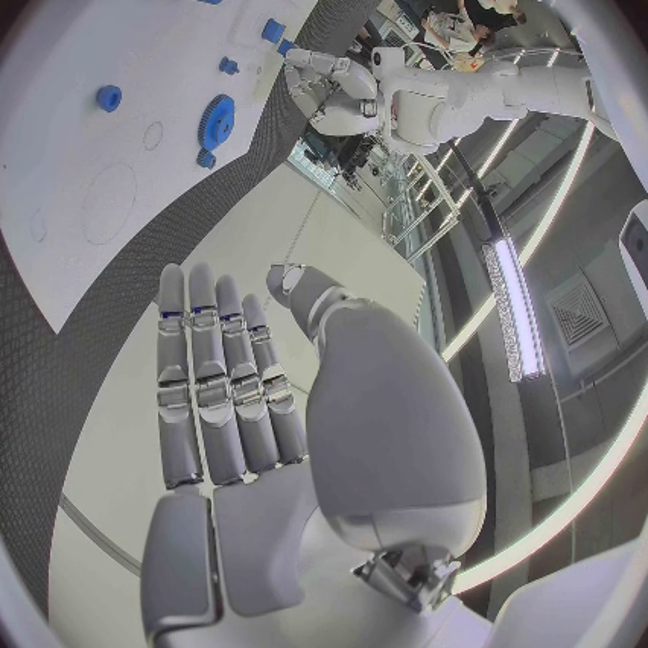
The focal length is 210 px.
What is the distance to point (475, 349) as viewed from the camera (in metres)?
1.735

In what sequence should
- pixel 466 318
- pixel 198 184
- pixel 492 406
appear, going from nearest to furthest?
pixel 198 184 < pixel 492 406 < pixel 466 318

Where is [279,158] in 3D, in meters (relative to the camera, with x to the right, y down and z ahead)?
(-0.137, -0.419, 0.558)

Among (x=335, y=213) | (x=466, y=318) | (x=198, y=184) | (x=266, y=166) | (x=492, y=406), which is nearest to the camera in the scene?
(x=198, y=184)

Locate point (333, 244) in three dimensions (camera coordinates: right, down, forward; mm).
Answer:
(56, -355, 1100)

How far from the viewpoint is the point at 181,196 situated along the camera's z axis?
0.208 meters

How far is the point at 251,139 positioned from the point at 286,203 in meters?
0.771

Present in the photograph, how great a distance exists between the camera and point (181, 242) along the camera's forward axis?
0.899 ft

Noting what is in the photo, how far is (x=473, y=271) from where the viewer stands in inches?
76.53

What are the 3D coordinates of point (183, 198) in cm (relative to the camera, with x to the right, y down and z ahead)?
(-18.5, -13.7, 21.4)

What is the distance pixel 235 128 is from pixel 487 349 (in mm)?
2236

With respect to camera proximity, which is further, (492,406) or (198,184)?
(492,406)

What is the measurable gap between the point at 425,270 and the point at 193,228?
2581 mm

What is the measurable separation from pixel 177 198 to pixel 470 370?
2.273 meters

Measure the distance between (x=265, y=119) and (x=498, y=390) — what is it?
2135 millimetres

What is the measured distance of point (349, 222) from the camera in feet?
3.646

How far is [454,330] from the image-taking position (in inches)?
75.92

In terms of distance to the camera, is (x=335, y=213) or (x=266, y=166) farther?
(x=335, y=213)

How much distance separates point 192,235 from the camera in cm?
30.0

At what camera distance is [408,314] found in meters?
1.238

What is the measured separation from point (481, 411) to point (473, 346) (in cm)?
54.2

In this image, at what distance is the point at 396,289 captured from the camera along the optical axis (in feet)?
3.958

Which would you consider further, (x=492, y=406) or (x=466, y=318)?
(x=466, y=318)
